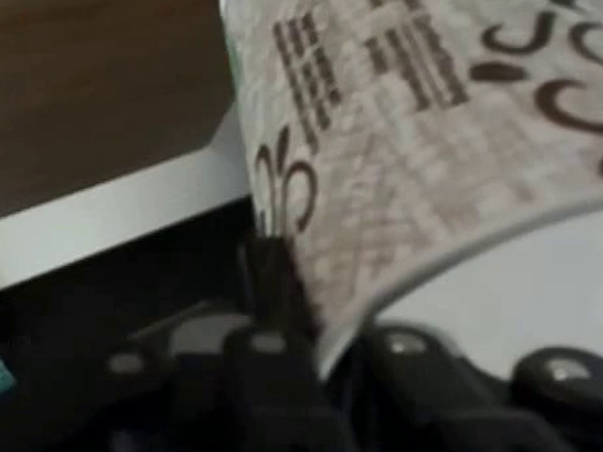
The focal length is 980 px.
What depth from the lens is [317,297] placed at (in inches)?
5.78

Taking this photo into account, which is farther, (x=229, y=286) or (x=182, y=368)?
(x=229, y=286)

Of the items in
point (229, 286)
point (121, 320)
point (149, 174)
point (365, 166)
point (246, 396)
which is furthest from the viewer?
point (149, 174)

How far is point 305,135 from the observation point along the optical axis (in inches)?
6.36

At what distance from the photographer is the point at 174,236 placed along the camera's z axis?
1.463ft

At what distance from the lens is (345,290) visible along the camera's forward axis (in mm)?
139

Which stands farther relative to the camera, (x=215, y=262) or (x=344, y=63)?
(x=215, y=262)

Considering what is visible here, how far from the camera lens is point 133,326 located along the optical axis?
1.297ft

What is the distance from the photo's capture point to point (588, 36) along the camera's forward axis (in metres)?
0.159

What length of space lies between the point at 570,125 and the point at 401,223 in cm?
2.5

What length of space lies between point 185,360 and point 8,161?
1.067 feet

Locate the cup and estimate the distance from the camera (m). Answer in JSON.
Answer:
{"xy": [444, 79], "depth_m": 0.151}

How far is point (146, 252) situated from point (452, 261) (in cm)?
31.1

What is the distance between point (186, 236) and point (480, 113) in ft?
1.036

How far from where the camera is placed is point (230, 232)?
463 millimetres

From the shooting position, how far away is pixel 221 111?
545 mm

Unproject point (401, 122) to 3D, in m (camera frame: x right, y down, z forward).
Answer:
(0.014, -0.015, 0.149)

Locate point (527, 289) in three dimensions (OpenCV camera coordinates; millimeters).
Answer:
(41, 12, 195)
